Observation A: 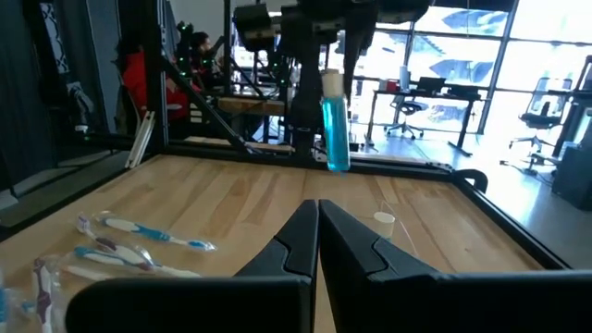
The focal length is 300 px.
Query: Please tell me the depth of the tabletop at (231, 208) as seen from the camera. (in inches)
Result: Approximately 20.3 inches
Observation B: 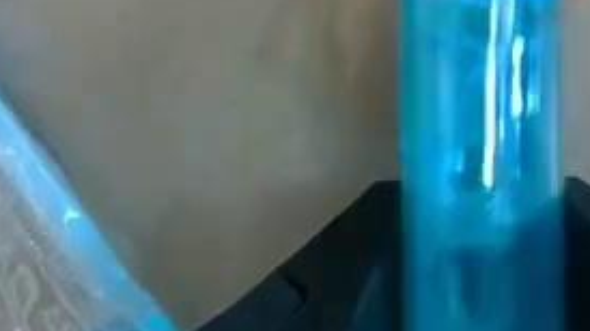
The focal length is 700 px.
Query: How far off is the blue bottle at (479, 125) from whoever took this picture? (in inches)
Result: Approximately 3.2 inches
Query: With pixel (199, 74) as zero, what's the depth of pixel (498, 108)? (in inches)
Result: Approximately -1.0 inches
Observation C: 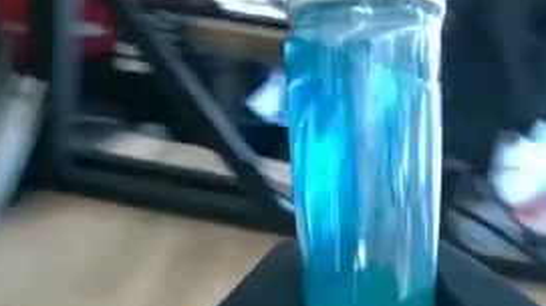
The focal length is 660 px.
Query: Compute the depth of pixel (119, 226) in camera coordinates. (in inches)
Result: Approximately 22.8 inches
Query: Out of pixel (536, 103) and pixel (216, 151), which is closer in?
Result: Pixel (536, 103)
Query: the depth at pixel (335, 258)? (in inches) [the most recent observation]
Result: Approximately 3.3 inches
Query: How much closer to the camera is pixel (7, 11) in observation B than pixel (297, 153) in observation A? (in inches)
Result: 24.8 inches
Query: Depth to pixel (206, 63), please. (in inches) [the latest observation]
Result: Approximately 62.9 inches
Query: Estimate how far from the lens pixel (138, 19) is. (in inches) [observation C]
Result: Approximately 22.6 inches
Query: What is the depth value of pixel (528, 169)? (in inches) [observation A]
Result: Approximately 134.7 inches
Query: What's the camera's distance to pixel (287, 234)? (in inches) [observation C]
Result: Approximately 23.3 inches
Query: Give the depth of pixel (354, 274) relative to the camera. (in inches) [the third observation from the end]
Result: Approximately 2.7 inches
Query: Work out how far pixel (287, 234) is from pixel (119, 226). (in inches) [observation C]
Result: Approximately 5.8 inches
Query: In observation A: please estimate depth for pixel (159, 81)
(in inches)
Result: Approximately 27.5 inches
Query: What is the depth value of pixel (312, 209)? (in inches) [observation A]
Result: Approximately 3.7 inches
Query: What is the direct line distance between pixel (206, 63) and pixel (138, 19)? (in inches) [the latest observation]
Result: Approximately 40.5 inches
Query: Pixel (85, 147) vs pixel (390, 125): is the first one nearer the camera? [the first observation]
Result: Yes
